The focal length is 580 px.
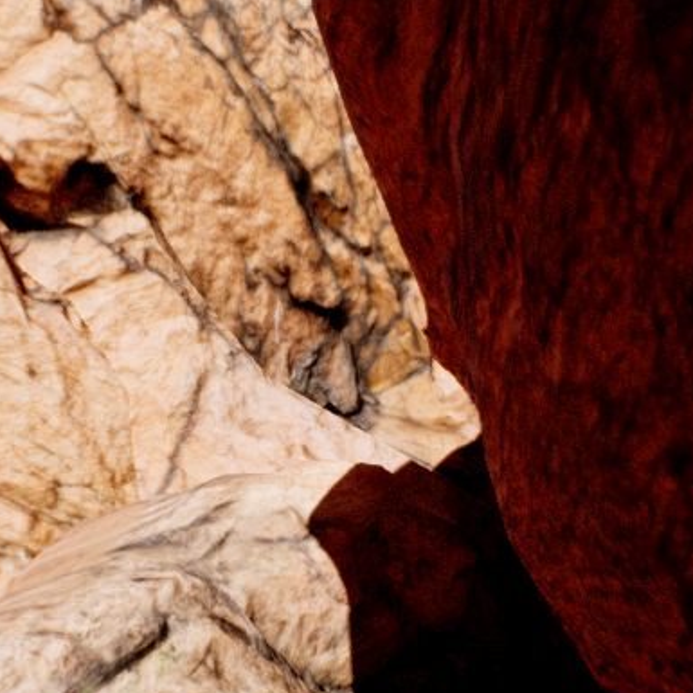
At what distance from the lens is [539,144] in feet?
8.01

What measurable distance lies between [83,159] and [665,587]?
736 inches

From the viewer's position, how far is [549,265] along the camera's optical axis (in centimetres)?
249

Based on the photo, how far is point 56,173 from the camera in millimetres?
16956

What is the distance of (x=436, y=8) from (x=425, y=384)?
22458 millimetres

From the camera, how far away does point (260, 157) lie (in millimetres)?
21859

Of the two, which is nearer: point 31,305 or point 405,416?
point 31,305

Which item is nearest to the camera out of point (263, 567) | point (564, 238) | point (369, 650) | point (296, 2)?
point (564, 238)

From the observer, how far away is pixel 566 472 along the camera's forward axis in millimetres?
2834

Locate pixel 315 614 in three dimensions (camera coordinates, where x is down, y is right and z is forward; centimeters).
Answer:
(418, -48, 839)

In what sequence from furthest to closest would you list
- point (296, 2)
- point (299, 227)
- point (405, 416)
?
point (296, 2), point (405, 416), point (299, 227)

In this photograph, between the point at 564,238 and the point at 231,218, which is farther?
the point at 231,218

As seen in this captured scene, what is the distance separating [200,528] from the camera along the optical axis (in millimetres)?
8349

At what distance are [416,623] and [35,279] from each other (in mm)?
14040

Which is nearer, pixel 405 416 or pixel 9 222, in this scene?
pixel 9 222

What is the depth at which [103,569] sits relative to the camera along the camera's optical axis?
7.47 metres

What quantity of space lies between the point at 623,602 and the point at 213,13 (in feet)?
76.9

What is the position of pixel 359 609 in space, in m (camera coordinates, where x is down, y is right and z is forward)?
(4.29, 0.20, 8.85)

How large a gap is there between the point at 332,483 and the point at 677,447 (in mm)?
7850

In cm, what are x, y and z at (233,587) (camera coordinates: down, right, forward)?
(356, -167, 792)

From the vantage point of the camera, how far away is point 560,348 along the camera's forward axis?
2522 millimetres

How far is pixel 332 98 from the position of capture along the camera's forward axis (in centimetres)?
2474

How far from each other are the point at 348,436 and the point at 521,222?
12827 millimetres
